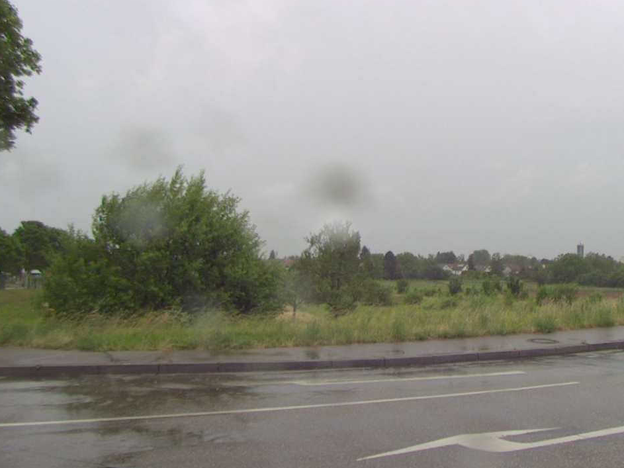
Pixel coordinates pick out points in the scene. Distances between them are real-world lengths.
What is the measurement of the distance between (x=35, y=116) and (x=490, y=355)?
49.3 feet

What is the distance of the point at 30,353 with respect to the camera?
12839 mm

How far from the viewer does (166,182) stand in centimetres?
2487

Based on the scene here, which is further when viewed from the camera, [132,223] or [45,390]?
[132,223]

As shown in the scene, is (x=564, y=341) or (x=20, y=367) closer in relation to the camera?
(x=20, y=367)

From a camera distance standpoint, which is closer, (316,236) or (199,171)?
(199,171)

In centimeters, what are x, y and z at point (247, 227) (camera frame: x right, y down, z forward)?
(-227, -21, 2391)

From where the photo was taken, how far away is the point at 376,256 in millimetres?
49241

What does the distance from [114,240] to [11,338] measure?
23.7ft

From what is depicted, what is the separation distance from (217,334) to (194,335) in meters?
0.60

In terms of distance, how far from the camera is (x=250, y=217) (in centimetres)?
2521

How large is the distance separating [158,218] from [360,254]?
29991 mm

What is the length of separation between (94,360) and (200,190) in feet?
45.3

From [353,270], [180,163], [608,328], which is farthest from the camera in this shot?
[353,270]

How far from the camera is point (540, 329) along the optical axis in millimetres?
15771

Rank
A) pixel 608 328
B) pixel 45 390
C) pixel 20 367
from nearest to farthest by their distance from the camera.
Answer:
pixel 45 390
pixel 20 367
pixel 608 328

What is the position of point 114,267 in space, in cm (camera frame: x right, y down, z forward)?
(-611, 102, 2110)

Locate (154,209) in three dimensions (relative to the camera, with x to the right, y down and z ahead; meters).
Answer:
(-5.26, -0.78, 22.74)

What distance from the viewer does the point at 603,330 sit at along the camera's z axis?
51.7 ft

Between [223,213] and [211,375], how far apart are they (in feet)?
38.7

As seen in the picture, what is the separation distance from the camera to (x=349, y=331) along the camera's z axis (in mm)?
14136

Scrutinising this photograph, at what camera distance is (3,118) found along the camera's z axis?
66.9 feet

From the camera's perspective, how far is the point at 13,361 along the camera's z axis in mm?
11847
